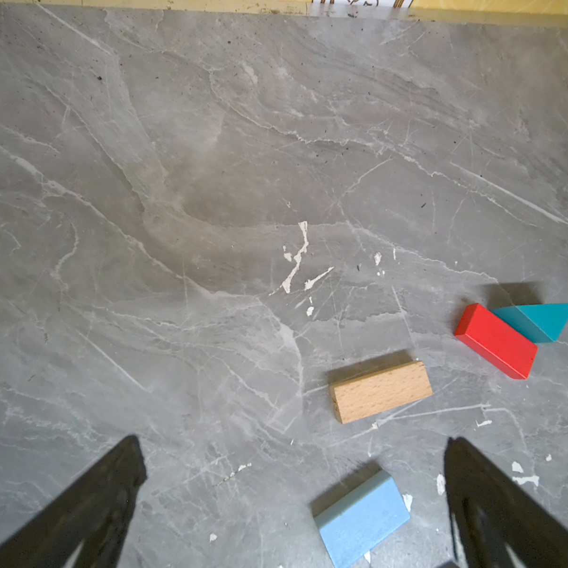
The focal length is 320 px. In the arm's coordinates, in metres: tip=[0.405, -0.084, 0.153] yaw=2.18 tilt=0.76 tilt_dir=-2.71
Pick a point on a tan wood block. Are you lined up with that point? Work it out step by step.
Tan wood block: pixel (367, 395)
Going straight down, the gripper lands at: (257, 408)
Error right in the picture ≈ 0.079 m
Error up in the picture ≈ 0.008 m
Picture right, in the arm's axes = (cos(yaw), sin(yaw)) = (cos(2.18), sin(2.18)) = (-0.572, 0.820)
Picture up, in the arm's axes = (-sin(yaw), cos(yaw)) = (-0.820, -0.572)
Move = error right × picture right + error up × picture up = 0.079 × (-0.572, 0.820) + 0.008 × (-0.820, -0.572) = (-0.052, 0.060) m
Target = tip + move = (0.405, -0.084) + (-0.052, 0.060) = (0.353, -0.024) m
Distance to move = √((-0.052)² + 0.060²) = 0.079 m
Lined up (within 0.02 m)? 0.079 ≥ 0.02, so no
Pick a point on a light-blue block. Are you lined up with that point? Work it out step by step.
Light-blue block: pixel (370, 513)
Going straight down, the gripper lands at: (257, 408)
Error right in the picture ≈ 0.076 m
Error up in the picture ≈ -0.063 m
Picture right, in the arm's axes = (cos(yaw), sin(yaw)) = (cos(2.18), sin(2.18)) = (-0.572, 0.820)
Picture up, in the arm's axes = (-sin(yaw), cos(yaw)) = (-0.820, -0.572)
Move = error right × picture right + error up × picture up = 0.076 × (-0.572, 0.820) + (-0.063) × (-0.820, -0.572) = (0.008, 0.098) m
Target = tip + move = (0.405, -0.084) + (0.008, 0.098) = (0.413, 0.014) m
Distance to move = √(0.008² + 0.098²) = 0.098 m
Lined up (within 0.02 m)? 0.098 ≥ 0.02, so no
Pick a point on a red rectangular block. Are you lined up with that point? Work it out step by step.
Red rectangular block: pixel (483, 332)
Going straight down, the gripper lands at: (257, 408)
Error right in the picture ≈ 0.179 m
Error up in the picture ≈ 0.051 m
Picture right, in the arm's axes = (cos(yaw), sin(yaw)) = (cos(2.18), sin(2.18)) = (-0.572, 0.820)
Picture up, in the arm's axes = (-sin(yaw), cos(yaw)) = (-0.820, -0.572)
Move = error right × picture right + error up × picture up = 0.179 × (-0.572, 0.820) + 0.051 × (-0.820, -0.572) = (-0.144, 0.118) m
Target = tip + move = (0.405, -0.084) + (-0.144, 0.118) = (0.261, 0.034) m
Distance to move = √((-0.144)² + 0.118²) = 0.186 m
Lined up (within 0.02 m)? 0.186 ≥ 0.02, so no
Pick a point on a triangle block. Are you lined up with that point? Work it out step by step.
Triangle block: pixel (540, 320)
Going straight down, the gripper lands at: (257, 408)
Error right in the picture ≈ 0.217 m
Error up in the picture ≈ 0.058 m
Picture right, in the arm's axes = (cos(yaw), sin(yaw)) = (cos(2.18), sin(2.18)) = (-0.572, 0.820)
Picture up, in the arm's axes = (-sin(yaw), cos(yaw)) = (-0.820, -0.572)
Move = error right × picture right + error up × picture up = 0.217 × (-0.572, 0.820) + 0.058 × (-0.820, -0.572) = (-0.172, 0.145) m
Target = tip + move = (0.405, -0.084) + (-0.172, 0.145) = (0.233, 0.061) m
Distance to move = √((-0.172)² + 0.145²) = 0.225 m
Lined up (within 0.02 m)? 0.225 ≥ 0.02, so no
